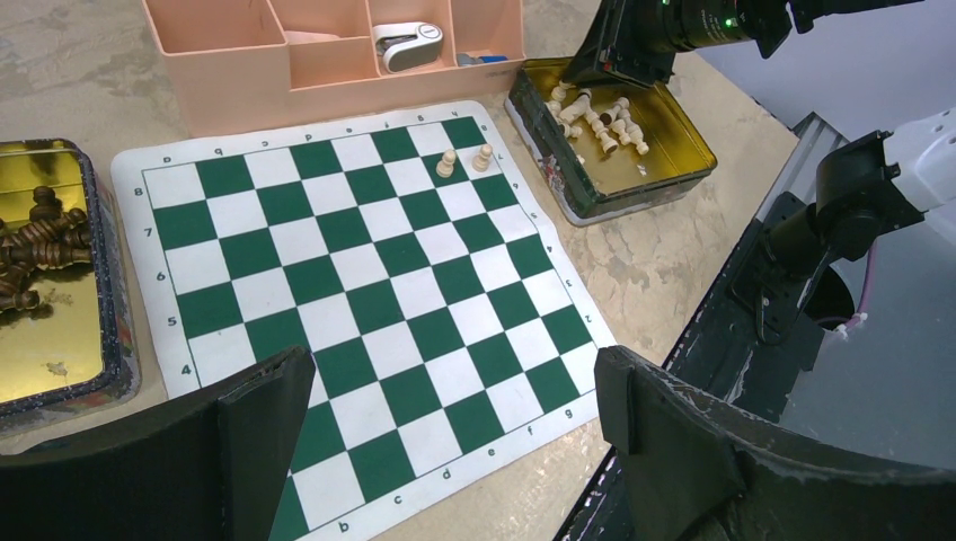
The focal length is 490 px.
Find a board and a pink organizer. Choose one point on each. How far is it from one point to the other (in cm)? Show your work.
Board: pixel (310, 242), depth ≈ 38.7 cm
Pink organizer: pixel (257, 81), depth ≈ 37.4 cm
Gap across the image ≈ 13.0 cm
Depth gap = 38.7 - 37.4 = 1.3 cm
Distance = sqrt(gap across the image^2 + depth gap^2) = sqrt(13.0^2 + 1.3^2) = 13.1 cm
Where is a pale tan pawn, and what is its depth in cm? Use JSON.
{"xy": [446, 163], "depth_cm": 44.6}
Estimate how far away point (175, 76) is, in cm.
33.8
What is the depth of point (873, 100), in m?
0.642
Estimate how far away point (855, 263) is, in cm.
57.8
